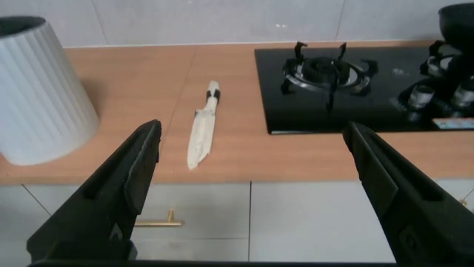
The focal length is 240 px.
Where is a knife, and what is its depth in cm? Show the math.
Location: (204, 115)
Endpoints: (193, 123), (213, 127)
Apparent size = sqrt((213 - 193)^2 + (127 - 123)^2) = 20 px
Real size: about 3.5 cm
Depth = focal length * real size / apparent size = 240 * 3.5 / 20 = 42.0 cm
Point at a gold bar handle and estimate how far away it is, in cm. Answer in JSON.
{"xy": [158, 225], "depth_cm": 51.6}
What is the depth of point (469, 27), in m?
0.526
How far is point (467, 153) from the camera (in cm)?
38.6
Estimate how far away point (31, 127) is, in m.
0.367
